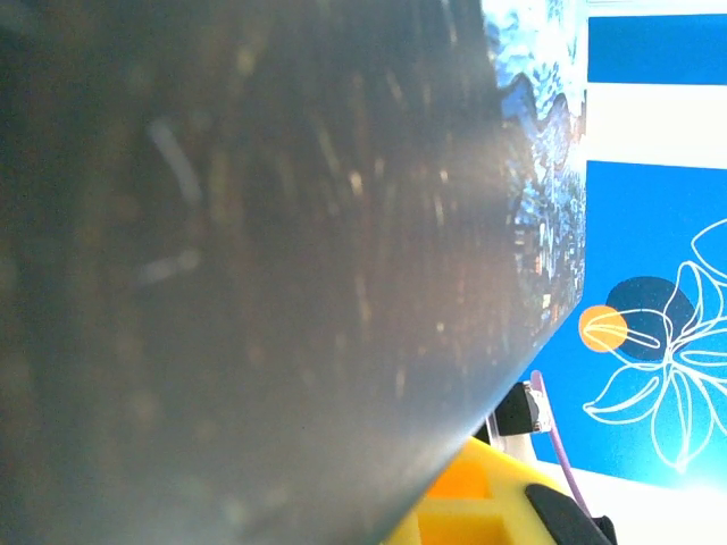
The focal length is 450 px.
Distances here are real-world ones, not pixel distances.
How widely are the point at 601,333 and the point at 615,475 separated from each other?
184mm

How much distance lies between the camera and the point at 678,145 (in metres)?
0.594

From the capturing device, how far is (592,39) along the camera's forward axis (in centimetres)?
63.2

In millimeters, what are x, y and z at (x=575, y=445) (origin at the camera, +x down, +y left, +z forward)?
(232, -281, 590)

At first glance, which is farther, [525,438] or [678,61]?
[678,61]

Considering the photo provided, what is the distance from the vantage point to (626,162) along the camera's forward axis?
23.91 inches

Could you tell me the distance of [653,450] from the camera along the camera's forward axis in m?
0.567

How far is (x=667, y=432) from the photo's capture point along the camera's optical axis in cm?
56.6

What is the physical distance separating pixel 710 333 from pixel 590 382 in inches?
6.26

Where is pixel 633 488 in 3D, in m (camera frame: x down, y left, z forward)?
(0.280, -0.347, 0.569)

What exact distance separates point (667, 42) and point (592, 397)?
49.7cm

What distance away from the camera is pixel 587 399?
0.592 meters

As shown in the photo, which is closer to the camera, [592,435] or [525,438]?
[525,438]

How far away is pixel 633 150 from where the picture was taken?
60.6cm

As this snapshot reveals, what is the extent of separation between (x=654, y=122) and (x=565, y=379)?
37.2 centimetres

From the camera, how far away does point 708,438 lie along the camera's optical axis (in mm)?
555

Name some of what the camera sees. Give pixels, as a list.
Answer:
- padlock (227, 284)
